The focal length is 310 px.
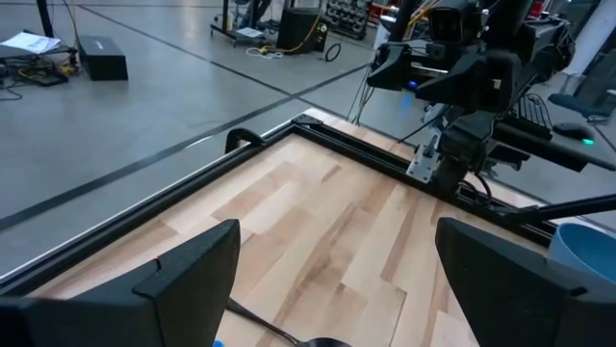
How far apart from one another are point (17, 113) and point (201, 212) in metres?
2.449

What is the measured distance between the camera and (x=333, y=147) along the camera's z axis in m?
0.722

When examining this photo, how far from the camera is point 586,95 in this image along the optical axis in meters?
3.869

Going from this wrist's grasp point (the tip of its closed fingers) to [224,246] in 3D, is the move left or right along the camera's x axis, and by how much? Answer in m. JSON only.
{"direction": "left", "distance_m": 0.035}

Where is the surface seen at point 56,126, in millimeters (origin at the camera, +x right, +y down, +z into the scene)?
(-1675, -327, 2028)

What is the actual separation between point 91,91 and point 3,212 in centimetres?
145.8

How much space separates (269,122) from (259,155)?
212.8 centimetres

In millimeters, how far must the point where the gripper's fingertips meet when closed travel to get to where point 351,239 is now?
400

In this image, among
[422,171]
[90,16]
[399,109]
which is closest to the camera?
[422,171]

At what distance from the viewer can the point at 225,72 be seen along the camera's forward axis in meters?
3.463

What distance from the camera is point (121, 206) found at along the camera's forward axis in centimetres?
158.7

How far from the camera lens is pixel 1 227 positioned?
53.12 inches

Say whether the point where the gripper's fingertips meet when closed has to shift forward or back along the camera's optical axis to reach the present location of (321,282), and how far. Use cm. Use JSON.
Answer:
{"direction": "forward", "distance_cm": 30.8}

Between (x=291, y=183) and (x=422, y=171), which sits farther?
(x=422, y=171)

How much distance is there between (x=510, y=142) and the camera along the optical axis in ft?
3.181

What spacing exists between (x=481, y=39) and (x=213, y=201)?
0.446 meters

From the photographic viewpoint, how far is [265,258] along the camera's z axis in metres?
0.431

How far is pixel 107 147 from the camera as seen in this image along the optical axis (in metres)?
1.962

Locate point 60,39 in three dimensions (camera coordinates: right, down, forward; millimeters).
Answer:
(-2480, -1358, 3050)

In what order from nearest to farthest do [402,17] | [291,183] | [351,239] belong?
[351,239] < [291,183] < [402,17]

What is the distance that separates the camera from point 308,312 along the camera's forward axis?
37.8 cm

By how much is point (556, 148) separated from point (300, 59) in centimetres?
408.5

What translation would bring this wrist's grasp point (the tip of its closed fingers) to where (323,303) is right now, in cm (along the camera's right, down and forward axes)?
(0.6, 14.1, 28.4)

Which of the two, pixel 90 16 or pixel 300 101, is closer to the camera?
pixel 300 101

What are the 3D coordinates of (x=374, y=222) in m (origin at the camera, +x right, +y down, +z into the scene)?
(0.112, 0.080, 0.546)

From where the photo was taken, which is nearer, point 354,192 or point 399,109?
point 354,192

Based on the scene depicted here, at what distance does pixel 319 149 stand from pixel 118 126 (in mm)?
2035
